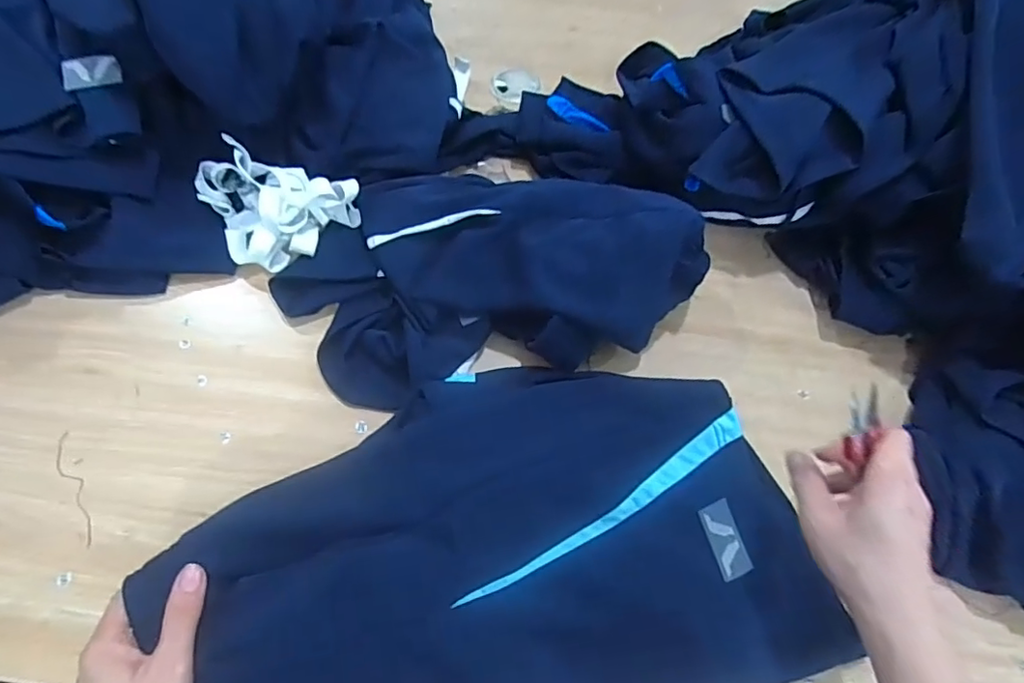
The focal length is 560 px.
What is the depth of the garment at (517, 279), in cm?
52.5
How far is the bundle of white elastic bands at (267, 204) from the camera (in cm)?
55.6
